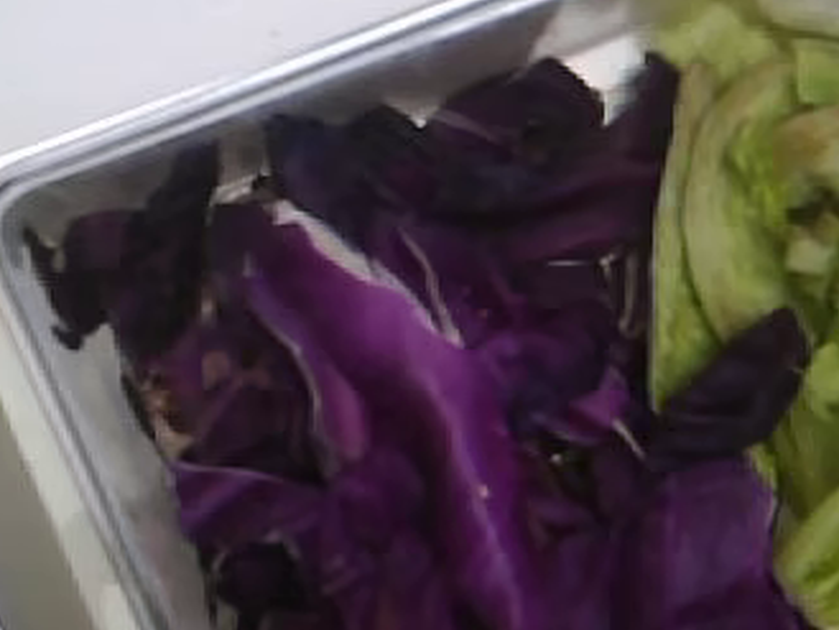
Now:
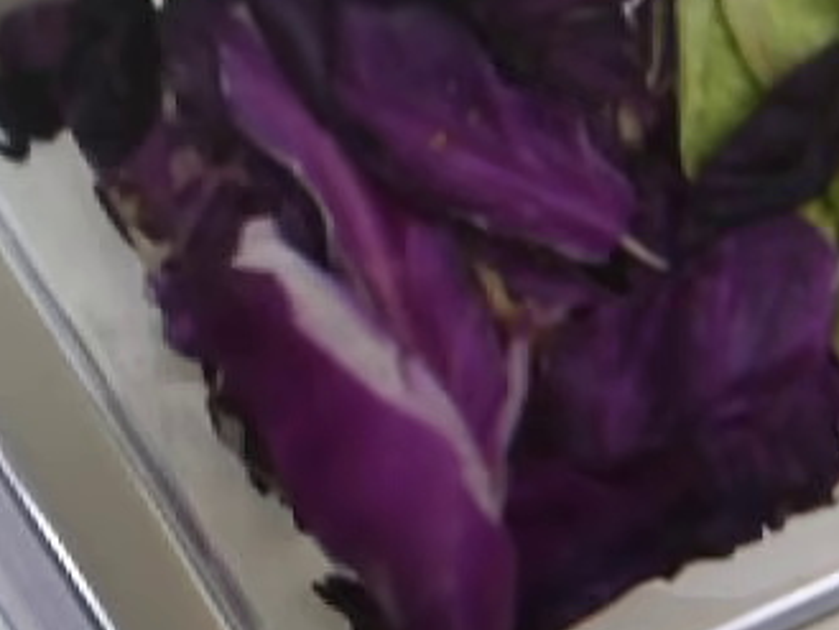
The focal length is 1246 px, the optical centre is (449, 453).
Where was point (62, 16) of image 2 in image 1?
[123, 226]
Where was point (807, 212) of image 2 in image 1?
[752, 454]
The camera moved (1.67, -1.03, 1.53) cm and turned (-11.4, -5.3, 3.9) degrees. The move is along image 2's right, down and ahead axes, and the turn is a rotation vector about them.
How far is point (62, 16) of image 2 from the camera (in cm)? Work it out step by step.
Match in image 1: (123, 226)
Lens distortion: small
Corrected for the turn = (123, 226) rotated by (11.4, 5.3, -3.9) degrees = (205, -15)
Disparity in x = 205 - 62 = 143 px
Pixels from centre = 205 - 449 = -244 px
Depth = (focal length * move right - pixels from centre * move ahead) / disparity = (1246 * 1.67 - (-244) * 1.53) / 143 = (2080.82 - (-373.32)) / 143 = 2454.14 / 143 = 17.2 cm
